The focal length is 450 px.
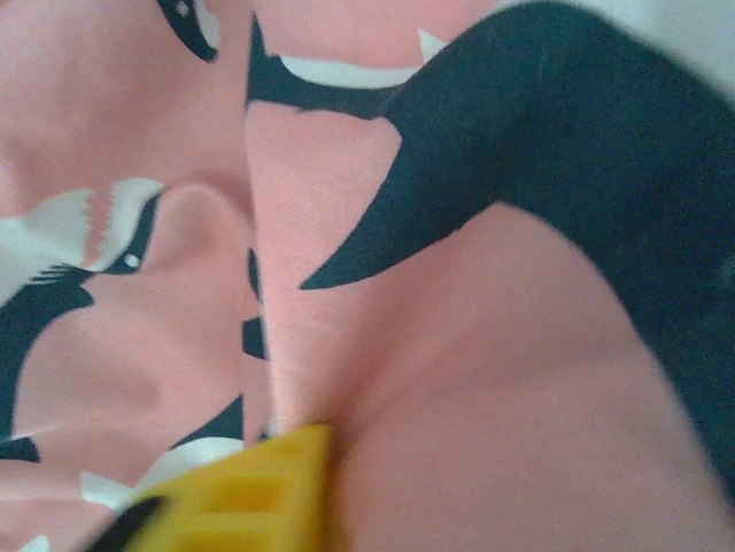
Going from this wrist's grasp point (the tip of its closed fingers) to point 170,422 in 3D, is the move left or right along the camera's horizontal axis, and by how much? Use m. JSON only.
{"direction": "left", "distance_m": 0.057}

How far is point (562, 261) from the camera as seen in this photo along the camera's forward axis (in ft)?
0.359

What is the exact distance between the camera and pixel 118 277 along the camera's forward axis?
5.11 inches

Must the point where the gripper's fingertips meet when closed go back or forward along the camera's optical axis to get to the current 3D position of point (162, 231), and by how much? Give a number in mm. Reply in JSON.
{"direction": "forward", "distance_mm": 33}

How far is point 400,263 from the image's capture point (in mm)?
105

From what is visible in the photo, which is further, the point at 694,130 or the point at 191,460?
the point at 191,460

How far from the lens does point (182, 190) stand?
0.122 m

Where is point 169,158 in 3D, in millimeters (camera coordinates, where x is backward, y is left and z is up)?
(-126, 54, 33)

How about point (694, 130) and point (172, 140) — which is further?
point (172, 140)

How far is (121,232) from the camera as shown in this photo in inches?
5.04

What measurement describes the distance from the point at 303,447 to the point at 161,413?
73 mm

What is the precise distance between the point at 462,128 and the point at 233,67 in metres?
0.064

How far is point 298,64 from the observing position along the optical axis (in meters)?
0.116

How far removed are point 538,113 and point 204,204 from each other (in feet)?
0.290

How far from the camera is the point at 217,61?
0.399ft

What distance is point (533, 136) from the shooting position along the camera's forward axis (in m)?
0.109

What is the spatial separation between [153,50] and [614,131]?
0.395 feet

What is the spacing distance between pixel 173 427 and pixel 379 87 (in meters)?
0.111

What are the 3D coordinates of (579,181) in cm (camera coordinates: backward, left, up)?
(-10.8, -5.3, 2.3)

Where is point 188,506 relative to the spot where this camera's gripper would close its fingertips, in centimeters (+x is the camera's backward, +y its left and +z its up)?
(3.1, 2.4, 0.4)

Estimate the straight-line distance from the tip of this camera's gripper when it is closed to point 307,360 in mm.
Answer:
22

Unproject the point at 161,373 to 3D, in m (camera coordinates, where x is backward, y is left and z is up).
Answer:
(-0.131, 0.058, -0.028)

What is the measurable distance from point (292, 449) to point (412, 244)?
0.173 feet

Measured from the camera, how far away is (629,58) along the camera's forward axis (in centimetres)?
10.3
